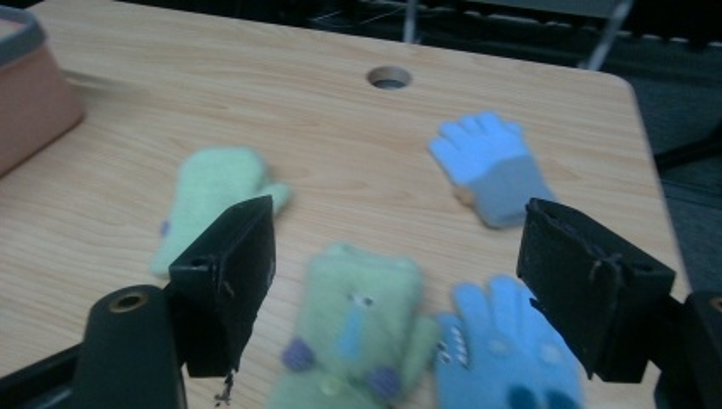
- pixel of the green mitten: (358, 328)
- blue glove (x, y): (501, 350)
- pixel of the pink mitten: Can't see any pink mitten
